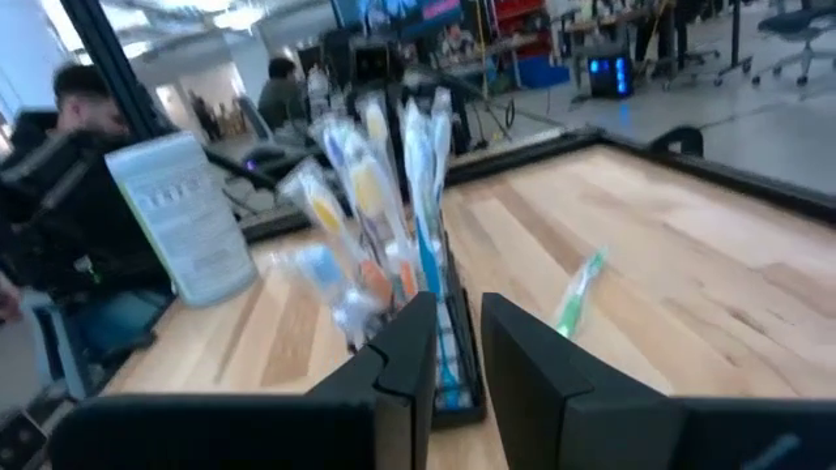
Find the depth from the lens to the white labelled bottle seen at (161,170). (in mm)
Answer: 504 mm
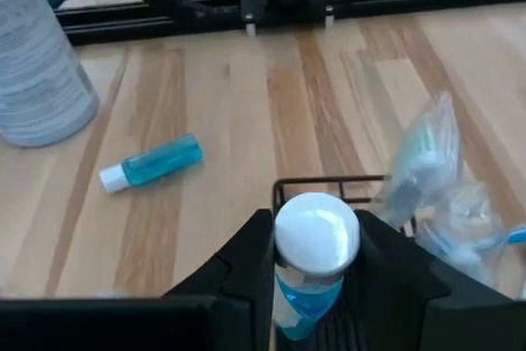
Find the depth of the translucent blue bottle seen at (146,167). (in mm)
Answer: 332 mm
